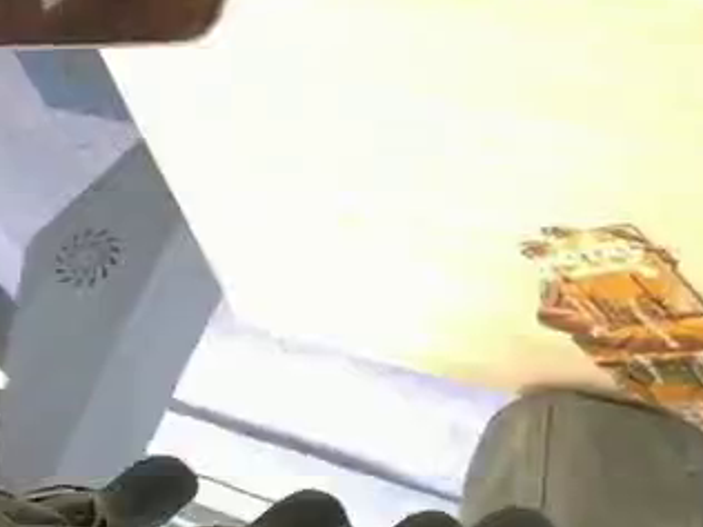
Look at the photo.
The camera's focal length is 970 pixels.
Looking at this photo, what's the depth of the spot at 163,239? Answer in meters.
About 1.253 meters.
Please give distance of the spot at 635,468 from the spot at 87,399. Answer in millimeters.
Estimated: 810 millimeters.
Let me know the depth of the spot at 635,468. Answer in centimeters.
It's about 48.2 centimeters away.
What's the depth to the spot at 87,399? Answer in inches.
Estimated at 45.2 inches.
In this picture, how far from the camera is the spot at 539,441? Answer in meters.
0.501 meters, roughly.
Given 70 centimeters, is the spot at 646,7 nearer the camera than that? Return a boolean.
true
